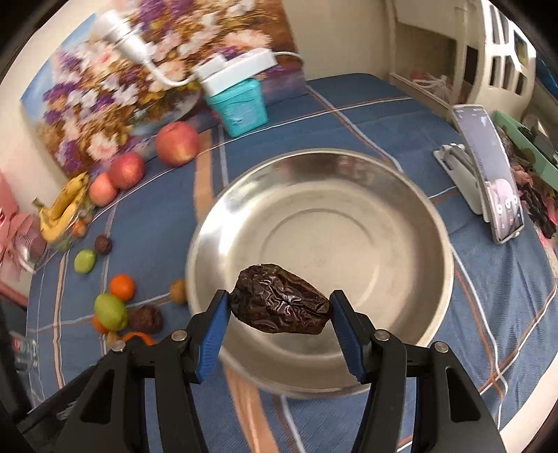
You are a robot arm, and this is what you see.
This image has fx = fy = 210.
- direct distance the green fruit @ (109,308)–the wrinkled dark brown fruit @ (270,299): 7.8 inches
- the wrinkled dark brown fruit @ (270,299) span across: 1.3 inches
- the orange @ (122,286) distance from the steel bowl @ (345,222): 10.5 inches
